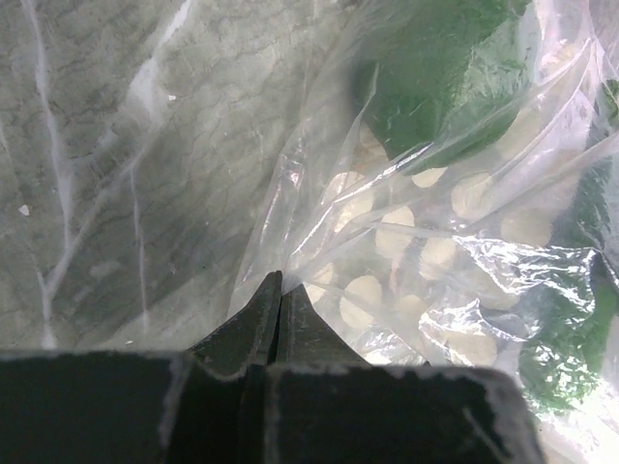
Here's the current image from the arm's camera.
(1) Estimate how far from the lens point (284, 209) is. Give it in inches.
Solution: Approx. 6.8 inches.
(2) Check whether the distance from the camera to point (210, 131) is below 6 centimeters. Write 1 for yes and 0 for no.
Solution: 0
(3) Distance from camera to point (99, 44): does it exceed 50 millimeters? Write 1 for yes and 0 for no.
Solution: 1
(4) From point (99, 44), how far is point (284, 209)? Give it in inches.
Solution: Approx. 3.5 inches.
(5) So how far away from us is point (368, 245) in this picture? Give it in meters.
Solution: Approx. 0.194 meters.
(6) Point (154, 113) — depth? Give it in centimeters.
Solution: Approx. 12.5 centimeters.
